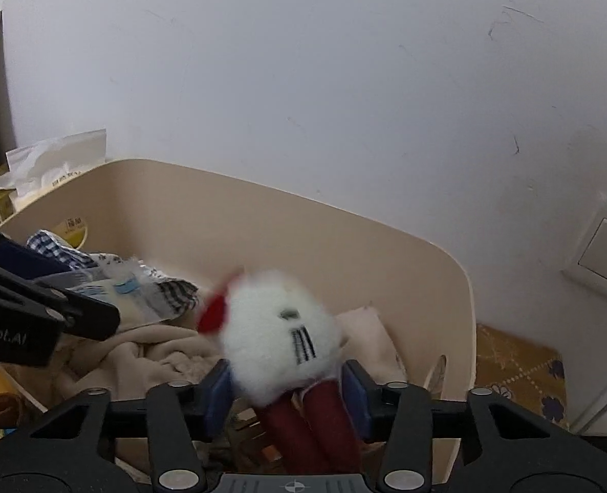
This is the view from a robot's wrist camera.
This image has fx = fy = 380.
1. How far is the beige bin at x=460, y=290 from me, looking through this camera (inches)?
~8.9 inches.
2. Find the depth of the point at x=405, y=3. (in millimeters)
~252 millimeters.
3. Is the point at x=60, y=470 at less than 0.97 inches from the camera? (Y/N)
N.
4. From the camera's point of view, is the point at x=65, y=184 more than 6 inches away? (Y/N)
Y.
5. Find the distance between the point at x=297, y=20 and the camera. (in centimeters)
~29.0 centimeters.
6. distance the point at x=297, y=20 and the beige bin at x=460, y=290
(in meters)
~0.254 meters.
